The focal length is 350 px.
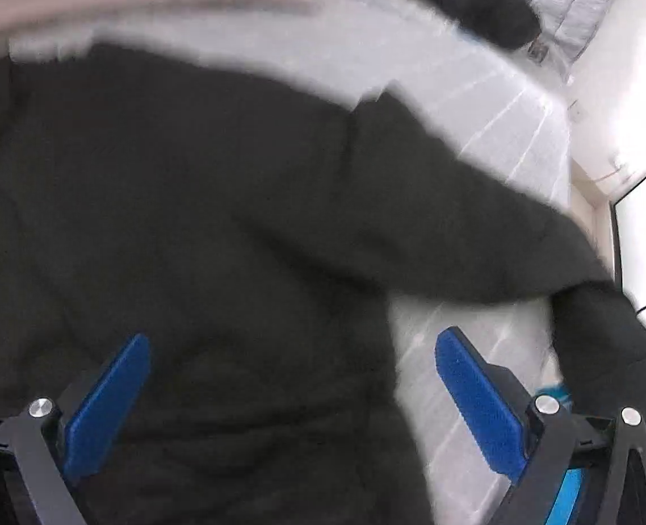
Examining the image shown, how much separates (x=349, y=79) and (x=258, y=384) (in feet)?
1.146

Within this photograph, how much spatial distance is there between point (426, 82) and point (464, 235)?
0.285 meters

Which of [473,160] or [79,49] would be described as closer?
[79,49]

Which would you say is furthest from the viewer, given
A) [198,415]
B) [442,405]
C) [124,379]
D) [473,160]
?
[473,160]

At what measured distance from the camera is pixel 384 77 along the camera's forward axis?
405 millimetres

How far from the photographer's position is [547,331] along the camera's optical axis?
29.7 centimetres

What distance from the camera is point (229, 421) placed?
163 mm

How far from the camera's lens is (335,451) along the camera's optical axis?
170mm

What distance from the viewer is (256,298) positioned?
199 mm

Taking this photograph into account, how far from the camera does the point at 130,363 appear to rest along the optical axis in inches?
3.67

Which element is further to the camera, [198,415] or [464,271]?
[464,271]

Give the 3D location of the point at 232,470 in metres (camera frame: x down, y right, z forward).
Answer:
(0.105, -0.042, 0.149)

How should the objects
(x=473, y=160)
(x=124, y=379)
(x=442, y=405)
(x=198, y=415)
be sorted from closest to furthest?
(x=124, y=379), (x=198, y=415), (x=442, y=405), (x=473, y=160)

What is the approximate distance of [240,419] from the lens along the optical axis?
166 mm

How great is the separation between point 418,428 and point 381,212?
155mm

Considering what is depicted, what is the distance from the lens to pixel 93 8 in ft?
0.754

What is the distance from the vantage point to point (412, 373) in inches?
8.76

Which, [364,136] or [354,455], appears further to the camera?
[364,136]

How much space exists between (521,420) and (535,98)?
0.799 meters

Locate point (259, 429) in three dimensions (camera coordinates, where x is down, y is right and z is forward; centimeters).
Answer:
(8.8, -3.1, 16.7)

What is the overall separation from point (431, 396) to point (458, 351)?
0.464ft

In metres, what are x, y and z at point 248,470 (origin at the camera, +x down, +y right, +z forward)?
(0.106, -0.035, 0.152)

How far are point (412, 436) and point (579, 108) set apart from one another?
162.0 cm
